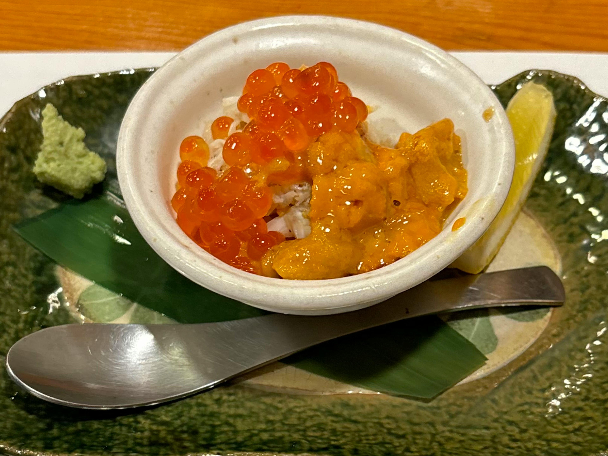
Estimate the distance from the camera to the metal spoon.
0.166 metres
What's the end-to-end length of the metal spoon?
0.120 metres
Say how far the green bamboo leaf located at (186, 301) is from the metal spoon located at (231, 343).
0.017 metres
